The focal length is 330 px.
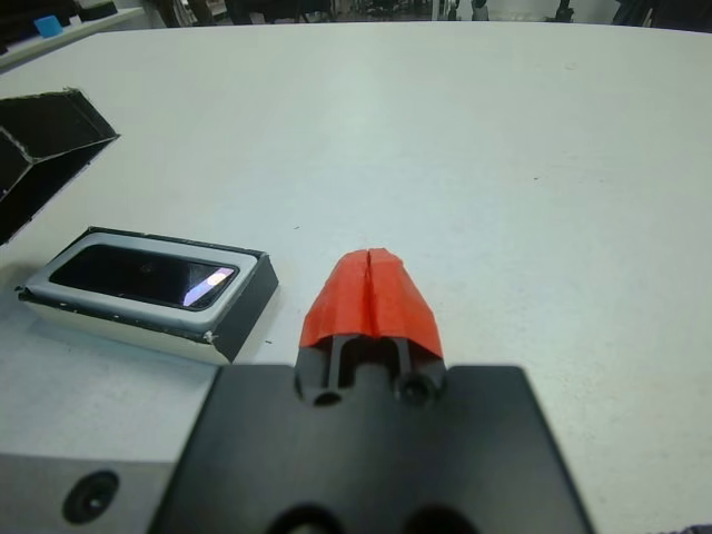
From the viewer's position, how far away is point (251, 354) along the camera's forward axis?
14.0cm

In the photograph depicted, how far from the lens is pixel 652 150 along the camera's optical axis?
21.7 centimetres

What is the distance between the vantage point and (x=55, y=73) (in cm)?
50.0

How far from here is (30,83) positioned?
18.98 inches

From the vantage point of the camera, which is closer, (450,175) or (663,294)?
(663,294)

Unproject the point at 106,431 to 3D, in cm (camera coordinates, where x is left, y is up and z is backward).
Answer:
(9.8, -5.4, -12.3)

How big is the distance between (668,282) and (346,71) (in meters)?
0.36

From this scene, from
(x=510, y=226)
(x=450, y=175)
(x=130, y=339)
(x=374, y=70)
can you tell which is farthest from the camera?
(x=374, y=70)

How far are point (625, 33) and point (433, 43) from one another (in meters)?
0.23

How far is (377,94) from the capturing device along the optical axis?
319mm

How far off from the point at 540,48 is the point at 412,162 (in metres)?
0.28

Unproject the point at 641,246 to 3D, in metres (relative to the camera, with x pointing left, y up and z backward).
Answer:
(-0.135, 0.020, -0.161)

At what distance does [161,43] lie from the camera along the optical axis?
1.815ft

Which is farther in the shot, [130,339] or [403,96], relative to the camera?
[403,96]

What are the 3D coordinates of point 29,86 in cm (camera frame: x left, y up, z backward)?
(50.5, 30.2, -47.2)

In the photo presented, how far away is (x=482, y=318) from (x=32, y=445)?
0.599ft

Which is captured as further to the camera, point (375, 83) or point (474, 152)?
point (375, 83)

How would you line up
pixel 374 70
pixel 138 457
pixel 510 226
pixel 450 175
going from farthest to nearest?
1. pixel 374 70
2. pixel 450 175
3. pixel 510 226
4. pixel 138 457

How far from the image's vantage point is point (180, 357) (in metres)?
0.14

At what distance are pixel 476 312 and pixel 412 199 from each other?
89 millimetres

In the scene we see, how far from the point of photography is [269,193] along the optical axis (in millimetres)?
221

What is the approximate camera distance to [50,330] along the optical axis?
157mm

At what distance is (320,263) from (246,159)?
135 millimetres
